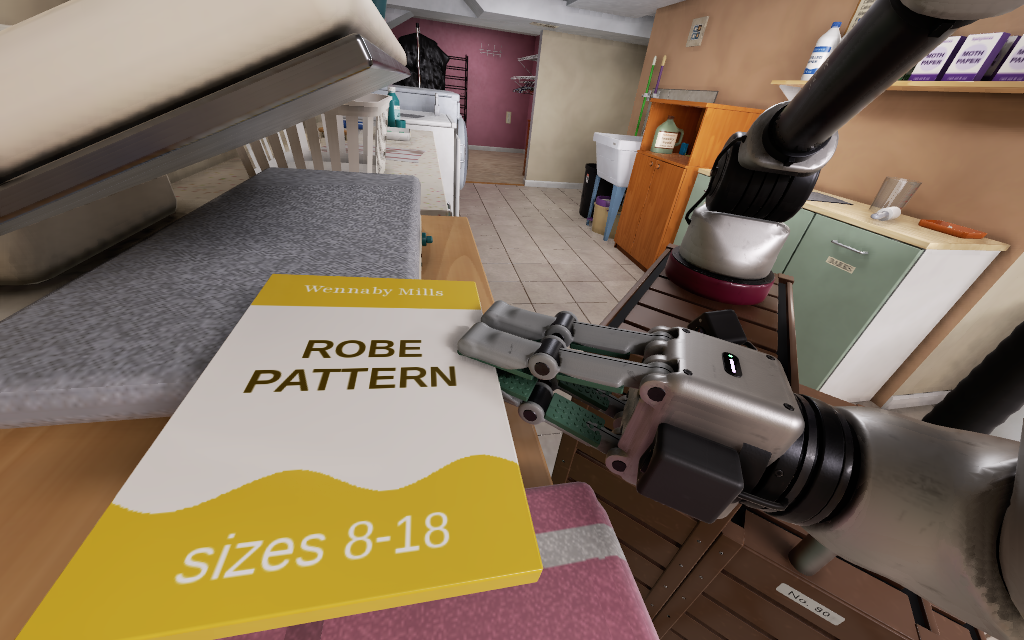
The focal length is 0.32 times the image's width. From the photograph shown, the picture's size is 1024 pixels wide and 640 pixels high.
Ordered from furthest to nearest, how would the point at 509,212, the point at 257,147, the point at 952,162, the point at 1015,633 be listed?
the point at 509,212 → the point at 952,162 → the point at 257,147 → the point at 1015,633

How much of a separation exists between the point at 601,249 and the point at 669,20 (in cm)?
209.3

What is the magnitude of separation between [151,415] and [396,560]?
0.669 ft

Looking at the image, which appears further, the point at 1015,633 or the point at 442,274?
the point at 442,274

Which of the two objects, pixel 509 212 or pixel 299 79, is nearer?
pixel 299 79

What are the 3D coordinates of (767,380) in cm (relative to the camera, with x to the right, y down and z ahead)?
(11.9, 2.8, 16.8)

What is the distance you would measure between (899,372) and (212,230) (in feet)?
8.291

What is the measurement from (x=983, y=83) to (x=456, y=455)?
2.226 meters

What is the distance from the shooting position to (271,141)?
755 mm

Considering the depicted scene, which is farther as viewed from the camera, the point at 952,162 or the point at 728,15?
the point at 728,15

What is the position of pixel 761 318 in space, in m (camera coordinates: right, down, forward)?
(0.409, -0.002, 0.590)

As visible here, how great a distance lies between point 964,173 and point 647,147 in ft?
5.845

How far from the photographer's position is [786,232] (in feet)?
1.914

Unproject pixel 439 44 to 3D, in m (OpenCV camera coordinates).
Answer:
(-1.300, -4.939, 6.452)

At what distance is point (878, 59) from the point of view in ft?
1.062

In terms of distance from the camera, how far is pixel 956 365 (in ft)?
5.531

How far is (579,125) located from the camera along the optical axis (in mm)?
4816

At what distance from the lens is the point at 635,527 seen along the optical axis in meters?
0.611

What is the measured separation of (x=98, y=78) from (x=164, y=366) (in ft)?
0.500

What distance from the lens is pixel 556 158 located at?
498.9cm

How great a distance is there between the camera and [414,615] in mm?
169

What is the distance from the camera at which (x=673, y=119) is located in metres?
2.797

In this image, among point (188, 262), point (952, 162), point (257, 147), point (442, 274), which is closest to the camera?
point (188, 262)
